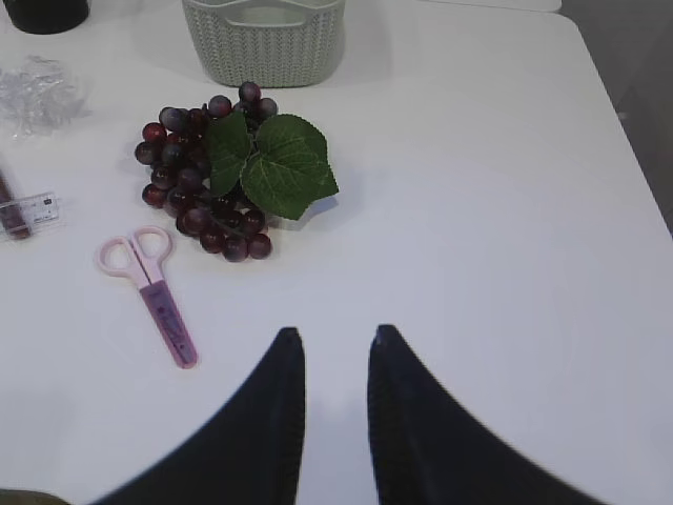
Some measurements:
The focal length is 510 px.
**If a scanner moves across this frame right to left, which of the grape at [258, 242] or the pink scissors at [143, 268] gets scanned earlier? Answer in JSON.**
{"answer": "the grape"}

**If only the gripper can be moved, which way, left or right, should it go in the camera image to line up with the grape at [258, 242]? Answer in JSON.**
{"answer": "left"}

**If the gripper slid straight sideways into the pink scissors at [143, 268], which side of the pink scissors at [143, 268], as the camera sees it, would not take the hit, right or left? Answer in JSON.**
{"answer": "left"}

